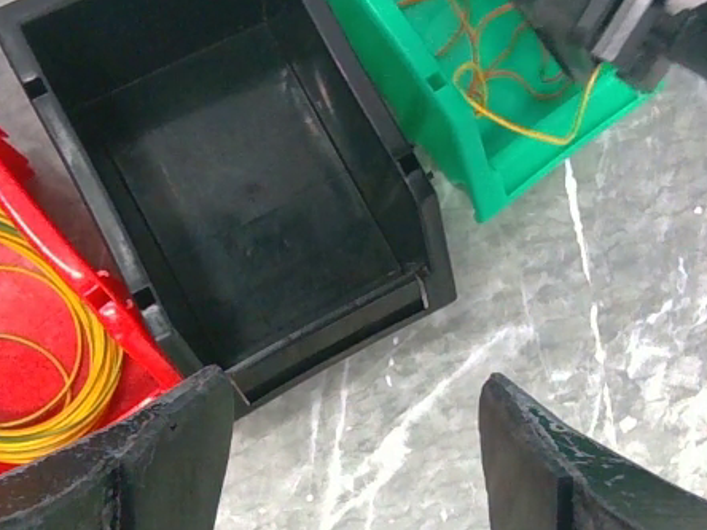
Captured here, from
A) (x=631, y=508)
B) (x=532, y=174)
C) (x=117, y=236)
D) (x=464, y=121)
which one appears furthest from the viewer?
(x=532, y=174)

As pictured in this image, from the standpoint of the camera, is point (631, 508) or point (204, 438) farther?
point (204, 438)

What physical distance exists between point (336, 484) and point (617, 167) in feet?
0.720

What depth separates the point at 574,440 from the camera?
10.1cm

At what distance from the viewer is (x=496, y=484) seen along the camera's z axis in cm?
12.5

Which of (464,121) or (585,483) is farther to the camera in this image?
(464,121)

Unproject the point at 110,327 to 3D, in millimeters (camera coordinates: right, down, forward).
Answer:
(-88, 23, 253)

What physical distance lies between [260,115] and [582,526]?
0.303m

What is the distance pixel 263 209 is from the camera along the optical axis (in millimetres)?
342

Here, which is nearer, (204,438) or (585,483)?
(585,483)

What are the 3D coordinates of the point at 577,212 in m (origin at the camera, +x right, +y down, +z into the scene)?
(0.118, -0.027, 0.357)

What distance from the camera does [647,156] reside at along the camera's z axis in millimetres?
366

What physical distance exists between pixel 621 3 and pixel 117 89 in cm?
24.7

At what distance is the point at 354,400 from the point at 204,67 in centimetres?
18.1

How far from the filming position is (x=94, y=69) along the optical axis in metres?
0.319

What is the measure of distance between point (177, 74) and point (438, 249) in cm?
16.3

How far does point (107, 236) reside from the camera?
0.843 ft

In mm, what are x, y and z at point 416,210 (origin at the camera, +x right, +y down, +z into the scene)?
(25, -21, 271)

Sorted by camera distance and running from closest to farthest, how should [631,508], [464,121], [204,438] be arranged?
[631,508]
[204,438]
[464,121]

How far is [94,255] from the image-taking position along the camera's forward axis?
1.096 feet

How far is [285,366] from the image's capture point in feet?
0.980

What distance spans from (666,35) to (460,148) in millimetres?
111

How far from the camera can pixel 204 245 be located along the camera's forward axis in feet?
1.103
